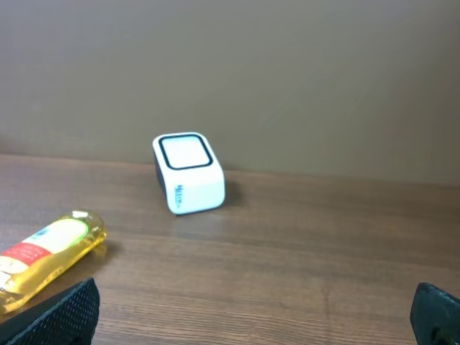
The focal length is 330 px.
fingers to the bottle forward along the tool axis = 6 inches
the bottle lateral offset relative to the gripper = Left by 9 inches
